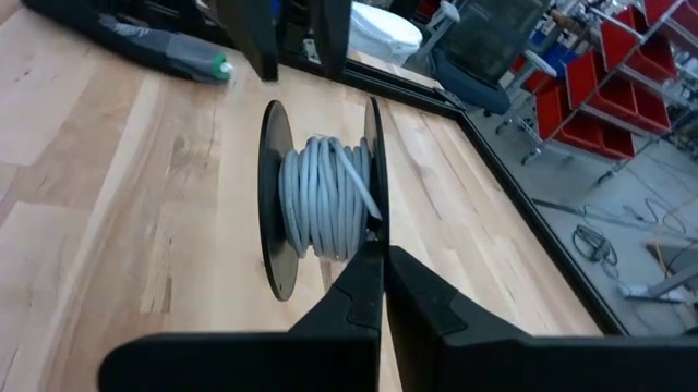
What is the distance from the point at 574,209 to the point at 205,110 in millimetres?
3052

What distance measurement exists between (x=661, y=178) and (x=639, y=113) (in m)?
2.387

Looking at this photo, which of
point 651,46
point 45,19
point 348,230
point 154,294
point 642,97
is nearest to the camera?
point 348,230

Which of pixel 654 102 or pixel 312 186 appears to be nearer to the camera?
pixel 312 186

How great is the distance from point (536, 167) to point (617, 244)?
84.3 cm

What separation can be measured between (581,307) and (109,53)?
0.649 meters

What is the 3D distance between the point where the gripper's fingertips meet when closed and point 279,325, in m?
0.181

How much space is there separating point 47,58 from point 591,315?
68.1 centimetres

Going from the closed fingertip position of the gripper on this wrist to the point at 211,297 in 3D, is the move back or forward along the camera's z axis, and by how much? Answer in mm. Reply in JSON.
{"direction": "forward", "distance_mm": 145}

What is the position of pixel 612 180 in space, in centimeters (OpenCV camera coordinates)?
(278.5, -19.3, 372.3)

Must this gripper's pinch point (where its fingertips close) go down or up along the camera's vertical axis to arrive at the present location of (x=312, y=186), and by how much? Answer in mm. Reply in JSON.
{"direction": "up", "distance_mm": 22}

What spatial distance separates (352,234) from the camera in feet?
0.376

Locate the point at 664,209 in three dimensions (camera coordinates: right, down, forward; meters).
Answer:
(3.382, 0.121, 3.766)

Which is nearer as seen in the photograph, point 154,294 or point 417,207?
point 154,294

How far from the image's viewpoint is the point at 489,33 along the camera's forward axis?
2.149 meters

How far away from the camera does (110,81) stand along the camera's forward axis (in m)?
0.368

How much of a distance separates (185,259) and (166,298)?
0.034 meters

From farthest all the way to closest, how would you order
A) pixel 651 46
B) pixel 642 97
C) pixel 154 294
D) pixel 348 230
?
pixel 642 97 > pixel 651 46 > pixel 154 294 > pixel 348 230

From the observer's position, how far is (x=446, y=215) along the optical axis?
463 millimetres

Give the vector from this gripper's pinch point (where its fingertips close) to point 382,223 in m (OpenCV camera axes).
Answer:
(-0.001, -0.011, 0.001)

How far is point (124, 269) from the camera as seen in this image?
242 mm

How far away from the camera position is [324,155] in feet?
0.392

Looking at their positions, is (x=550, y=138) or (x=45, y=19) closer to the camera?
(x=45, y=19)

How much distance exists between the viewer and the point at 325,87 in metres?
0.573

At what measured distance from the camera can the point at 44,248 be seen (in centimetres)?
22.9

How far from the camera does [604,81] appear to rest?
2.562m

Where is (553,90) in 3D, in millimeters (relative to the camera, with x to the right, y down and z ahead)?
(1696, -899, 2931)
